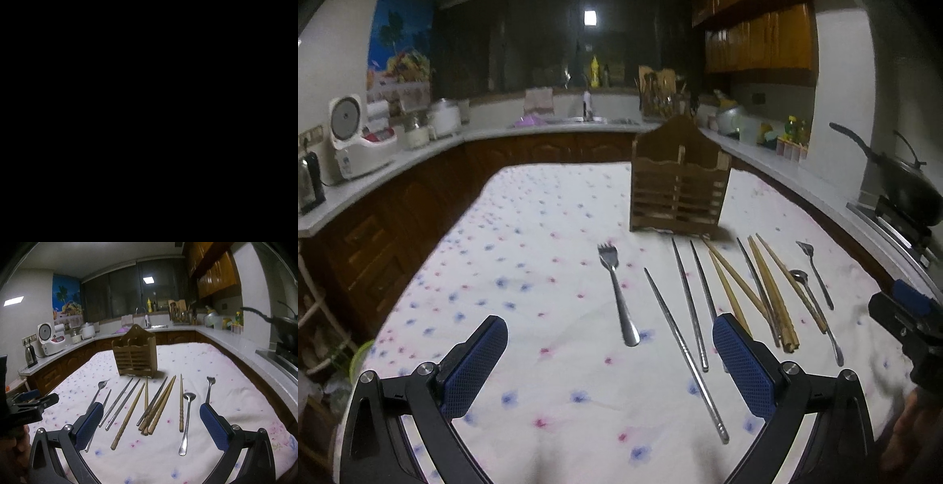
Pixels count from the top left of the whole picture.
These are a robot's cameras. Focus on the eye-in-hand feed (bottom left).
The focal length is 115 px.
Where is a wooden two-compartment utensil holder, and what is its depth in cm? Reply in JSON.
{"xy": [135, 357], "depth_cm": 38.9}
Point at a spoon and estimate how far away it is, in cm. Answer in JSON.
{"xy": [183, 445], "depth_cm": 16.6}
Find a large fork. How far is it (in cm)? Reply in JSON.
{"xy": [97, 391], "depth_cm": 35.3}
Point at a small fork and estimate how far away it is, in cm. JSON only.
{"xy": [209, 389], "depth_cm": 29.8}
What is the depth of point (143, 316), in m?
1.82
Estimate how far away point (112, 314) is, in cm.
203.9
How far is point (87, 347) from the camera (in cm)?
140.4
